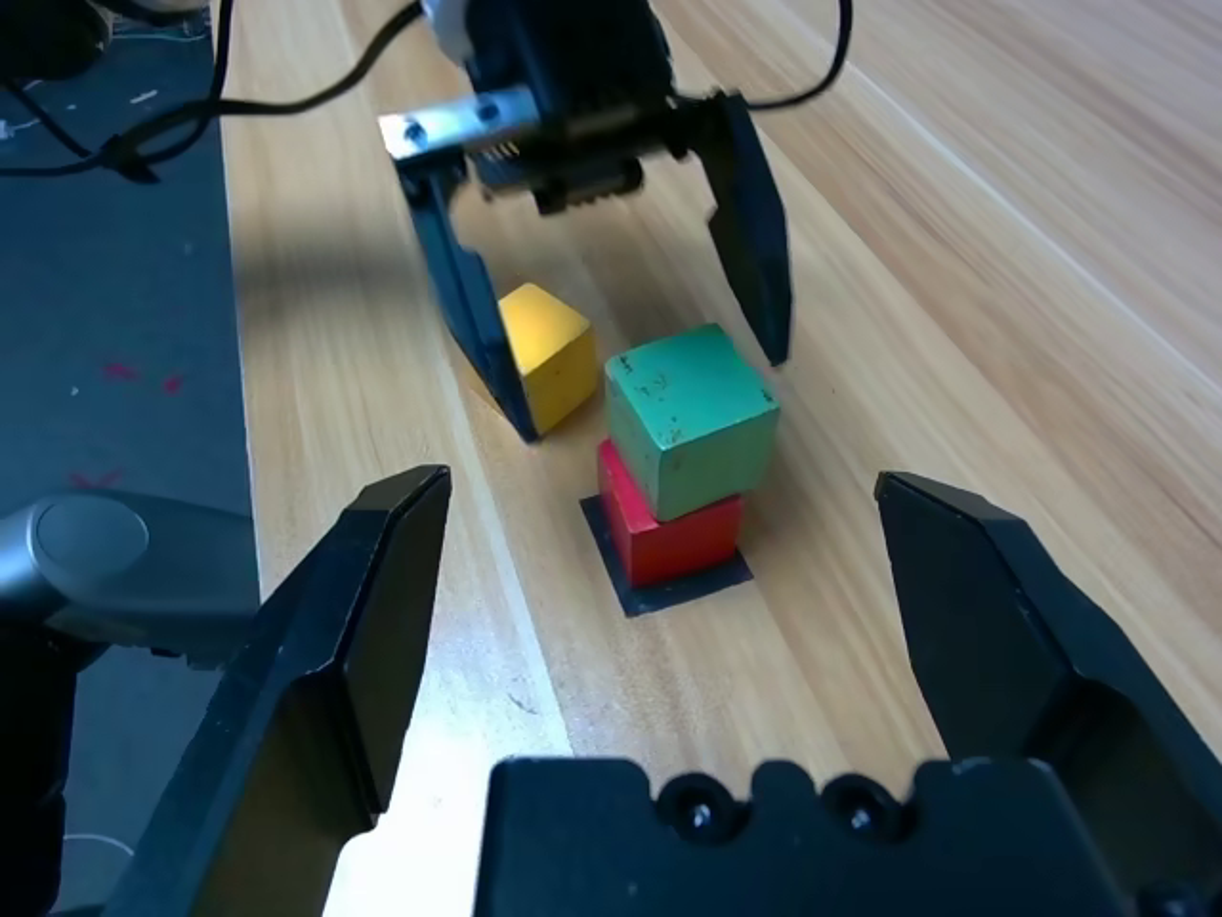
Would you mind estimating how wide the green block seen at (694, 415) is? Something like 5.3 cm.
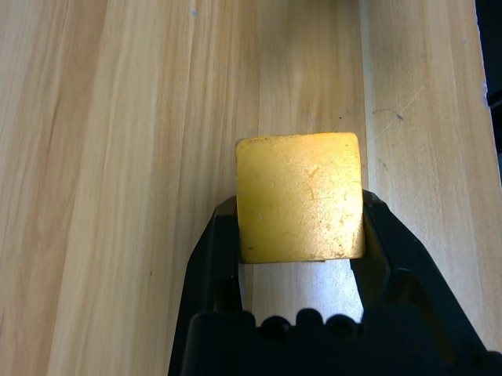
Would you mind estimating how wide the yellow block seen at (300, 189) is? Something like 4.0 cm.
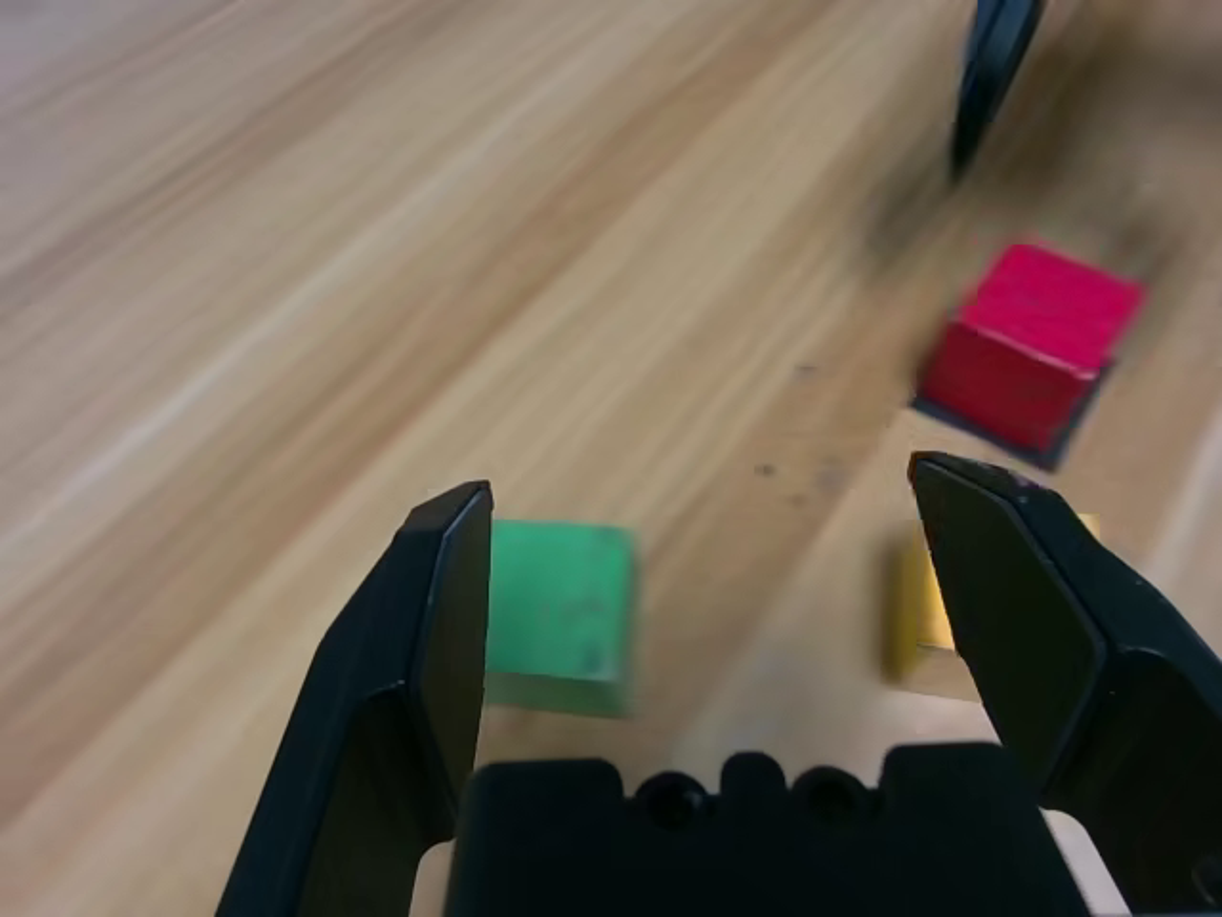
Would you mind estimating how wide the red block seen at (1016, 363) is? Something like 4.1 cm.
